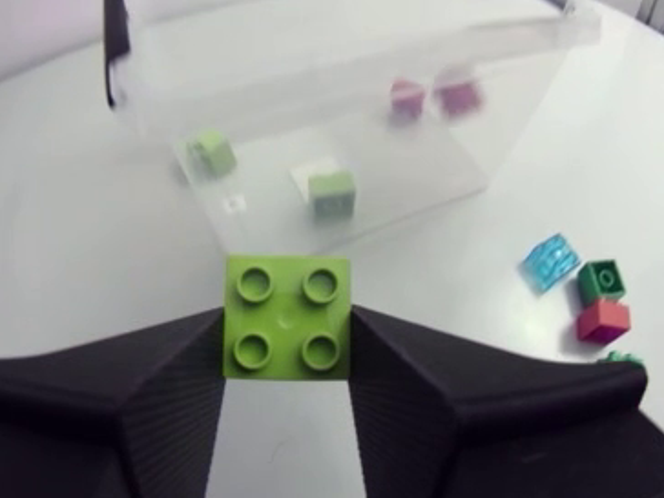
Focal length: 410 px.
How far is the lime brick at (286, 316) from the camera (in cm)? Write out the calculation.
Actual size ≈ 3.2 cm
Endpoints: (286, 256), (286, 380)
Size in the image = 380 - 256 = 124 px
Depth = focal length · actual size / size in the image = 410 · 3.2 / 124 = 10.6 cm
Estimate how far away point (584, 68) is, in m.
0.45
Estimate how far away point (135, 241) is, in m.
0.31
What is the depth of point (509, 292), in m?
0.27
